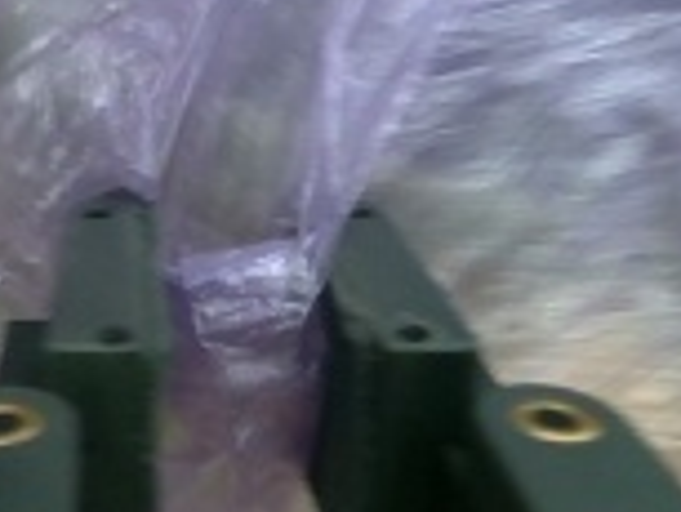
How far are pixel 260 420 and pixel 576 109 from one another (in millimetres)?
67

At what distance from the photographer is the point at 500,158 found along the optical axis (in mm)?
130

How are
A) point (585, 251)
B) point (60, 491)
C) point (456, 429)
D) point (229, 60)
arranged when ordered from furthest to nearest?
point (585, 251) > point (229, 60) > point (456, 429) > point (60, 491)

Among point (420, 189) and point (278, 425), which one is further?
point (420, 189)

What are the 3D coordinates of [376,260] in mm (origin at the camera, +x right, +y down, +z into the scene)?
(3, 0, 95)

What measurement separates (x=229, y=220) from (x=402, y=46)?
0.109ft

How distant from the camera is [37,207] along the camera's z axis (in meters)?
0.11

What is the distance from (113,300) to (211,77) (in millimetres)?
42

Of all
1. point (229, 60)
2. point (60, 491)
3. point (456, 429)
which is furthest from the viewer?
point (229, 60)

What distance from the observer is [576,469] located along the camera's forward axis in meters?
0.07

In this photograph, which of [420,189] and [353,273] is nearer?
[353,273]

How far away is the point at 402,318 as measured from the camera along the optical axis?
3.33 inches

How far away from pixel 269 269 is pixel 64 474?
0.120ft

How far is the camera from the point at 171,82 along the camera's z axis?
0.365ft

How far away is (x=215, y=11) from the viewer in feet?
0.37

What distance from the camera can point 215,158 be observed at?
0.11m

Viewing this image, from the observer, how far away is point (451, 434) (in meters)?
0.08

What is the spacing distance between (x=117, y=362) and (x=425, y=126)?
6.5cm

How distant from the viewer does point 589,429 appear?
0.07m

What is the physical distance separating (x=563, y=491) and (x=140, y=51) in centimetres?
6.9

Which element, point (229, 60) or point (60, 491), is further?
point (229, 60)

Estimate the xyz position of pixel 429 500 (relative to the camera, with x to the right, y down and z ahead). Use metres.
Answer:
(0.007, 0.020, 0.082)

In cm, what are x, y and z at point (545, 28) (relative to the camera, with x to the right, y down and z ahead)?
(2.7, -3.1, 13.7)
